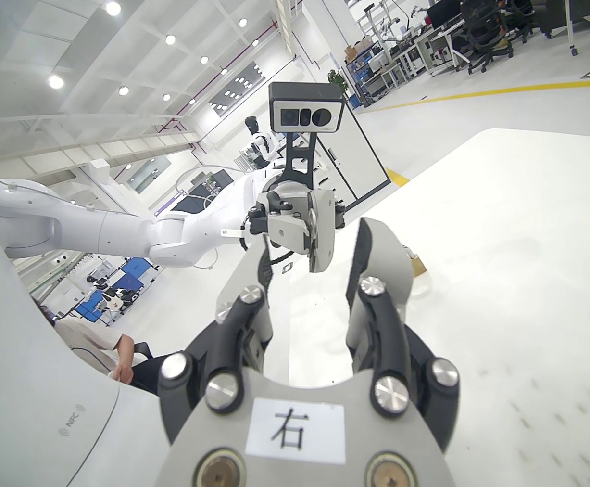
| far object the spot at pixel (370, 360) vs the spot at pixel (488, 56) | The spot at pixel (488, 56) |
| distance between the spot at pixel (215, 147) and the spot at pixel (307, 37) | 345.3 centimetres |
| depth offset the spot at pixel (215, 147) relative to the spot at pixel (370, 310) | 564.2 centimetres |
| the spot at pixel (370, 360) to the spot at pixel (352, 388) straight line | 1.4 centimetres |
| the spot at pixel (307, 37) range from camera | 515.7 centimetres |
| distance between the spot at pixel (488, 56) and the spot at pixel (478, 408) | 450.8 centimetres |
